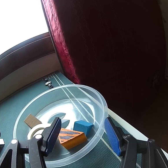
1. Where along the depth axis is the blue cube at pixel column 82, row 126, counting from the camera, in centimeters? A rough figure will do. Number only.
15
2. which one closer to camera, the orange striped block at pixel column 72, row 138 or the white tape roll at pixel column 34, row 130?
orange striped block
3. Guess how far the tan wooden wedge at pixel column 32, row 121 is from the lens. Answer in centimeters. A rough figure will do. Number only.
19
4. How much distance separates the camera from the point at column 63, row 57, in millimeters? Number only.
407
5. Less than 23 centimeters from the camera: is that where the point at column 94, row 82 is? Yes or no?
no
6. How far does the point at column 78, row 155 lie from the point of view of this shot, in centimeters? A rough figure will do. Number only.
9
